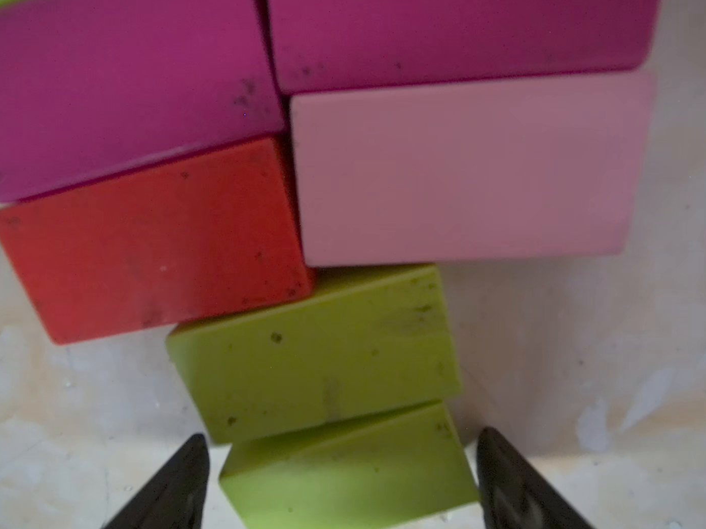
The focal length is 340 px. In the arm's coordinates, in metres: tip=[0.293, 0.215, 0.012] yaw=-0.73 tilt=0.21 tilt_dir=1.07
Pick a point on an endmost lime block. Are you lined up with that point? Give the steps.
Endmost lime block: at (345, 482)
Where the gripper would land: (334, 459)
Error right in the image ≈ 0.004 m
Error up in the image ≈ 0.003 m
Image right, in the arm's axes = (cos(yaw), sin(yaw)) = (cos(-0.73), sin(-0.73)) = (0.745, -0.667)
Image up, in the arm's axes = (-sin(yaw), cos(yaw)) = (0.667, 0.745)
Move = error right × image right + error up × image up = 0.004 × (0.745, -0.667) + 0.003 × (0.667, 0.745) = (0.005, 0.000) m
New position = tip + move = (0.293, 0.215) + (0.005, 0.000) = (0.298, 0.215) m
Length of the move = √(0.005² + 0.000²) = 0.005 m
Lined up (within 0.02 m)? 0.005 < 0.02, so yes
